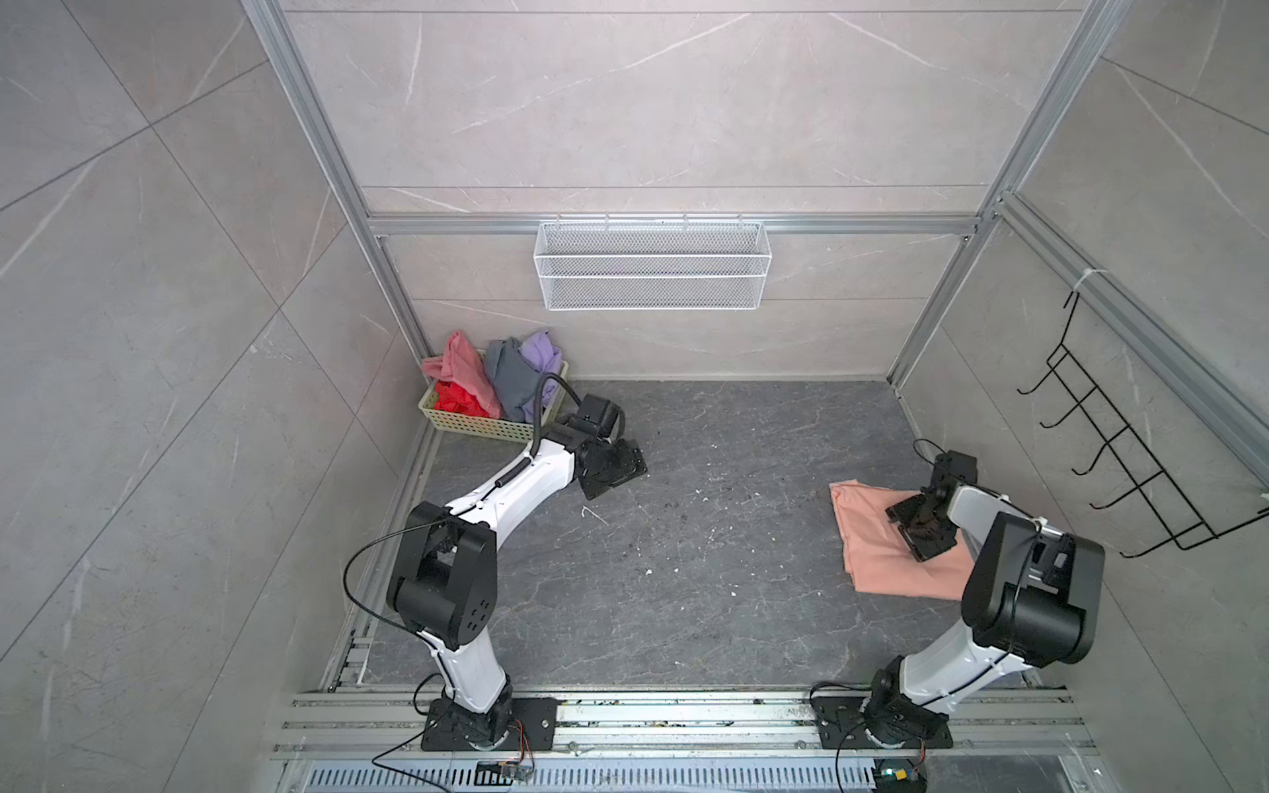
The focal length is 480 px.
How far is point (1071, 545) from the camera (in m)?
0.50
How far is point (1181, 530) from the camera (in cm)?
60.5
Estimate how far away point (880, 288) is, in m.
1.06
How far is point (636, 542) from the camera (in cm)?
94.9
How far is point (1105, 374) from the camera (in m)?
0.72
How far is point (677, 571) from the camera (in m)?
0.91
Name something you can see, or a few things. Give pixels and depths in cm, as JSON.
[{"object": "pink t-shirt", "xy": [459, 364], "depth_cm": 106.7}, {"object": "green plastic laundry basket", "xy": [492, 427], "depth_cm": 106.5}, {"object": "black wire hook rack", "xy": [1151, 499], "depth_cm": 65.5}, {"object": "red t-shirt", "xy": [448, 396], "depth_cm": 101.1}]
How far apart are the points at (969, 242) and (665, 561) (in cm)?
86.8
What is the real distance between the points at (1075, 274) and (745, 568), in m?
0.71
